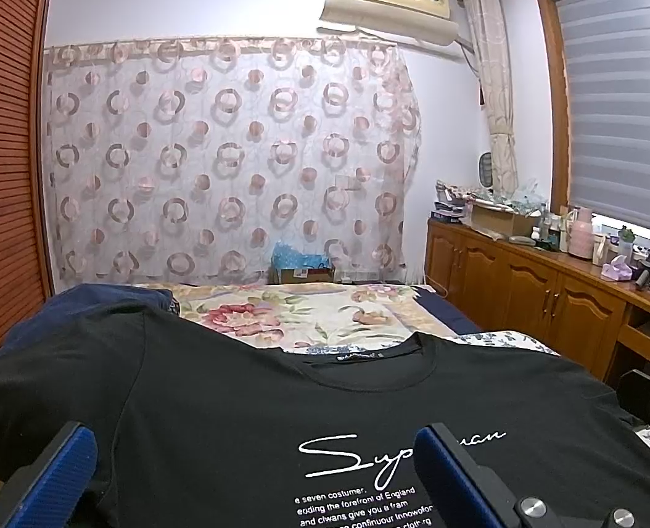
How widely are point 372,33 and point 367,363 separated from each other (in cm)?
229.8

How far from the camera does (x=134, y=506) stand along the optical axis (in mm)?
176

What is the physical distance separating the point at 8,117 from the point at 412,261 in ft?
7.641

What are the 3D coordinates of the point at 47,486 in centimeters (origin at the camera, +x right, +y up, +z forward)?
(-6.5, -5.2, 6.0)

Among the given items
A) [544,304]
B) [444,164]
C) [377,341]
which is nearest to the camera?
[377,341]

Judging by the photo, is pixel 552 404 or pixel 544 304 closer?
pixel 552 404

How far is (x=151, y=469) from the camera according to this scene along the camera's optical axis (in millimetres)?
202

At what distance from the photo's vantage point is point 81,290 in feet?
1.180

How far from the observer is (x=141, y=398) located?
0.777ft

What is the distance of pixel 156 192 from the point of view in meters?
1.963

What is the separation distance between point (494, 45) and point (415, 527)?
2.536 meters

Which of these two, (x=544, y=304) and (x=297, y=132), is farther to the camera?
(x=297, y=132)

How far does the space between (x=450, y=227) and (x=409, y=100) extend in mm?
833

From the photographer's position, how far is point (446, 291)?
2.317m

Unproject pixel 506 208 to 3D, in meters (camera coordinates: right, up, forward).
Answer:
(0.927, 0.300, 1.759)

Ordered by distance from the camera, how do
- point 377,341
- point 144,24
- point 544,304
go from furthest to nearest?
1. point 144,24
2. point 544,304
3. point 377,341

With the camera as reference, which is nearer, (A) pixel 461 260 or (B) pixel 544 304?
(B) pixel 544 304

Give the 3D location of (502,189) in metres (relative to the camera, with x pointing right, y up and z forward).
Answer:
(1.099, 0.480, 2.118)

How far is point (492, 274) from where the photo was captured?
1870mm

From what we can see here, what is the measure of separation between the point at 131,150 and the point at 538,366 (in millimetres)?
2112

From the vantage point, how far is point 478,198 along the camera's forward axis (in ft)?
6.422

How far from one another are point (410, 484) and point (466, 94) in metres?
2.671

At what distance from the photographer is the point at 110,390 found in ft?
0.720
